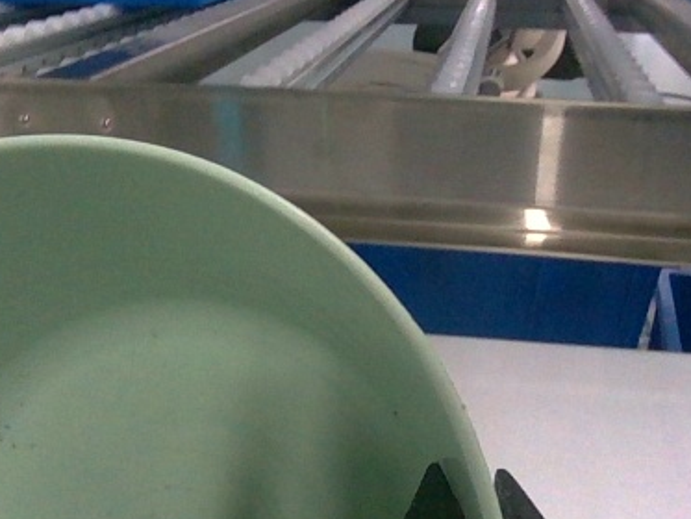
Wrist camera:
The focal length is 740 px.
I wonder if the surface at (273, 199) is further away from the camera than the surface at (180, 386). nope
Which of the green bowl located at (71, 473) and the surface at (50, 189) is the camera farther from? I'd go with the green bowl located at (71, 473).
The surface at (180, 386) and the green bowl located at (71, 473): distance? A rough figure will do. Close to 25 millimetres.
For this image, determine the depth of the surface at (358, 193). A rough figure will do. About 496 millimetres.
